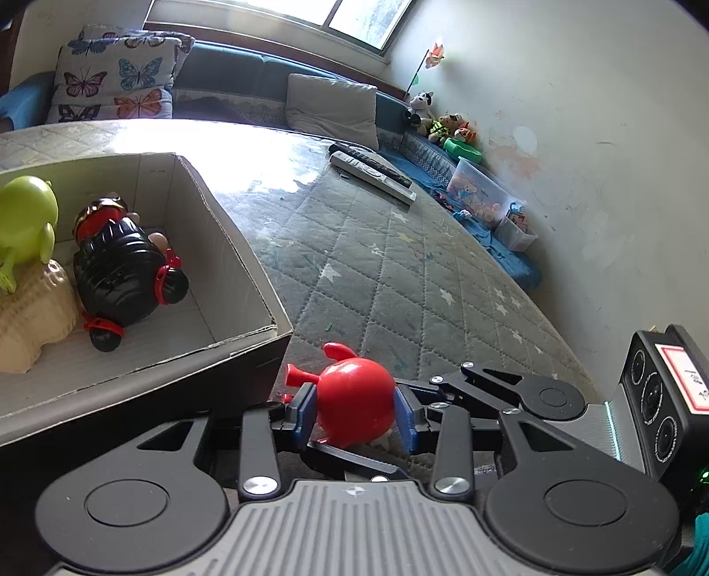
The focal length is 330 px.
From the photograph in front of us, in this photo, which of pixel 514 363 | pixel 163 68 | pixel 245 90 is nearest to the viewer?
pixel 514 363

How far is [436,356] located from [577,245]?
173.4 cm

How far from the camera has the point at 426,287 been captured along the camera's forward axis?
1.177ft

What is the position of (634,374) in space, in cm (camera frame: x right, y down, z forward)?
(14.0, 3.1, 12.1)

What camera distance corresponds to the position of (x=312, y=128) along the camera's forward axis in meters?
1.57

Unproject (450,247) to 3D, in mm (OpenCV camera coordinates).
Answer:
(141, -98, 474)

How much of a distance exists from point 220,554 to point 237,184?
1.217 ft

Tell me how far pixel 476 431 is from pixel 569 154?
2.02 meters

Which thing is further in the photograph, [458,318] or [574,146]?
[574,146]

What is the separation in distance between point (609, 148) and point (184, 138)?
1.97 m

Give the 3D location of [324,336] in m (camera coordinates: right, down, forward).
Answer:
(-0.023, 0.017, 0.243)

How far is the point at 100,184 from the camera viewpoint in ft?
0.57

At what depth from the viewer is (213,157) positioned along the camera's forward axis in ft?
1.20

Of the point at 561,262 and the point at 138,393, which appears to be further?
the point at 561,262

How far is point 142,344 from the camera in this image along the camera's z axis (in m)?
0.16

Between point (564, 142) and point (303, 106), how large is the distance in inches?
59.44

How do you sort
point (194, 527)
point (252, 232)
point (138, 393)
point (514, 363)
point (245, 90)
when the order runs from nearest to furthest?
1. point (194, 527)
2. point (138, 393)
3. point (252, 232)
4. point (514, 363)
5. point (245, 90)

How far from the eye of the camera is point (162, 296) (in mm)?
156

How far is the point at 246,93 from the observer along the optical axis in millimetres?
1405

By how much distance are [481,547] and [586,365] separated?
6.470 ft

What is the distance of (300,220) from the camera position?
0.34 metres

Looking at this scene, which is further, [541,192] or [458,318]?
[541,192]

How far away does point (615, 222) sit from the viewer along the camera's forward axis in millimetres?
1313
